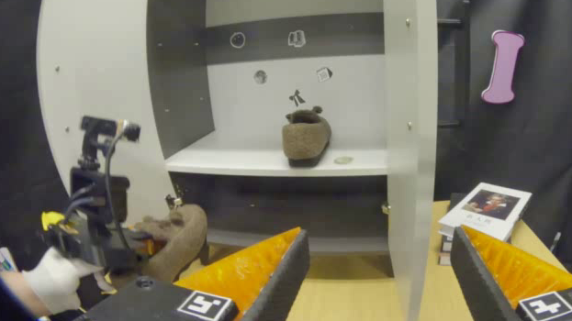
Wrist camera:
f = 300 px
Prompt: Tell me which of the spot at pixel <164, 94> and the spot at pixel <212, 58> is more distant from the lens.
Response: spot at pixel <212, 58>

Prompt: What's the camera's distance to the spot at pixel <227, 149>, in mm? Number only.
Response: 683

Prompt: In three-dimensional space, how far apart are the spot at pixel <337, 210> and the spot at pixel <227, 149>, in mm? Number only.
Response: 307

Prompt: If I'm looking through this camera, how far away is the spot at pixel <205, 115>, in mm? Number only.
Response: 803

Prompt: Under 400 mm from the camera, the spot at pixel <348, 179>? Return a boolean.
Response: False

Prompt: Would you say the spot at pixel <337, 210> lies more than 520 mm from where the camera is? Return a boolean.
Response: True

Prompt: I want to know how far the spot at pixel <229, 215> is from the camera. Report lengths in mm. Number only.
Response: 736

